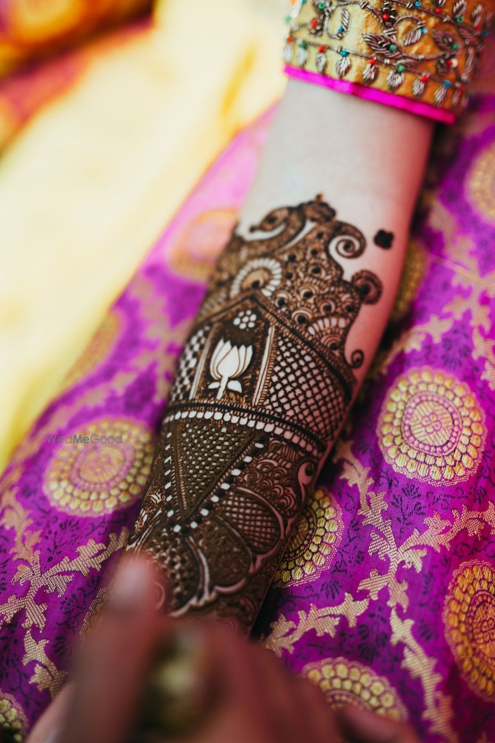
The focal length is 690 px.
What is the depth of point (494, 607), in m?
0.31
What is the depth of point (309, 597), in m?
0.31
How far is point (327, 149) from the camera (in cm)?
36.0
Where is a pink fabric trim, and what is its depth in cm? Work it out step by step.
Position in the image: (373, 94)
Edges: (284, 69), (455, 118)
Apparent span = √((455 − 284)² + (118 − 69)²) = 178 px
Actual span ≈ 9.0 cm
Distance = focal length × actual span / apparent span = 690 × 9.0 / 178 = 34.9 cm
